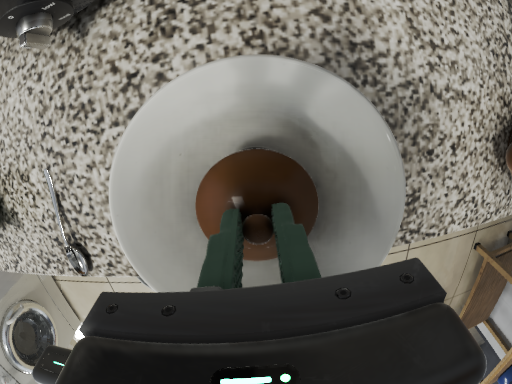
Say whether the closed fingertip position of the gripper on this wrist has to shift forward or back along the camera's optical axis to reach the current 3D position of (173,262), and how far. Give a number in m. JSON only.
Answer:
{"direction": "forward", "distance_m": 0.022}

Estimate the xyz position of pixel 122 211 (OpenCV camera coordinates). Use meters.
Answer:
(-0.086, 0.013, 0.152)

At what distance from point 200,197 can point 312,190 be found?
0.246ft

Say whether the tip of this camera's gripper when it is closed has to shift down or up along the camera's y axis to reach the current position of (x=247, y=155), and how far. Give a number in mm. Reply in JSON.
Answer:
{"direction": "up", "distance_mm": 40}

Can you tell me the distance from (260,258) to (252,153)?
7.9 cm

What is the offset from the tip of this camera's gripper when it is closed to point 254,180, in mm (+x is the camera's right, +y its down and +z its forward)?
(-2, -25, -4)

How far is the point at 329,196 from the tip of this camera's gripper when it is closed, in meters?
0.067

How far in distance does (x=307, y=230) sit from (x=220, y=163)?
77 mm

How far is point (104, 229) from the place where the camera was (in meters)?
0.248

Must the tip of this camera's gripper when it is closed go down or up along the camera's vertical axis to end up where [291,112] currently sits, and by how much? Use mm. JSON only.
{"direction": "up", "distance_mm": 69}

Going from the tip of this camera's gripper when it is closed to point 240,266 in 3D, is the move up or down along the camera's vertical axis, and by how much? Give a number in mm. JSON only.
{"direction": "down", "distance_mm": 19}

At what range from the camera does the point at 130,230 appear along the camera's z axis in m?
0.159

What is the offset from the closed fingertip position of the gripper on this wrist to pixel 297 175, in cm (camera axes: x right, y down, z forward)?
(2.6, -2.8, 0.1)

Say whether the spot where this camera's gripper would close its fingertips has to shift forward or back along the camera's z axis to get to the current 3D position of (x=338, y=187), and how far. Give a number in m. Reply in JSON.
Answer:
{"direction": "forward", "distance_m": 0.025}

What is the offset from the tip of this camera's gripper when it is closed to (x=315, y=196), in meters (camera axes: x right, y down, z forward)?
(0.039, -0.015, 0.009)

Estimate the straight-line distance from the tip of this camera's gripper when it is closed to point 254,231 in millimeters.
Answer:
16

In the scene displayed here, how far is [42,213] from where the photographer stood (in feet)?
0.790

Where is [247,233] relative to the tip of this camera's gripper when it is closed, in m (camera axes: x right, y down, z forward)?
(-0.006, 0.006, -0.014)

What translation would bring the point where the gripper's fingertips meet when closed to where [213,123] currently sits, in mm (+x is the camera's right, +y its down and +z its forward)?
(-29, -64, 5)

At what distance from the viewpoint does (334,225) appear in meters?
0.196
